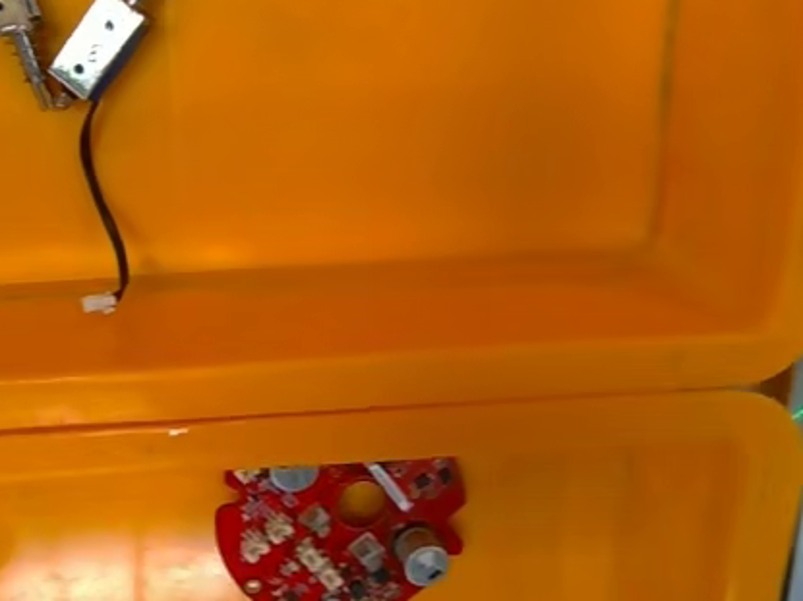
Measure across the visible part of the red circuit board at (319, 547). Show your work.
Actual span ≈ 8.9 cm
Opposite edges: (222, 553), (459, 540)
Span in pixels = √((459 − 222)² + (553 − 540)²) = 237 px
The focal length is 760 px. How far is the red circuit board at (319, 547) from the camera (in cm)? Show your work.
Depth = focal length × actual span ÷ span in pixels = 760 × 8.9 ÷ 237 = 28.5 cm
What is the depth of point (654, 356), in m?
0.197
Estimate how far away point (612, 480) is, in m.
0.286
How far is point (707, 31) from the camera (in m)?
0.215
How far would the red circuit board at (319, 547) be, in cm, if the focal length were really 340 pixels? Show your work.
Depth = focal length × actual span ÷ span in pixels = 340 × 8.9 ÷ 237 = 12.8 cm
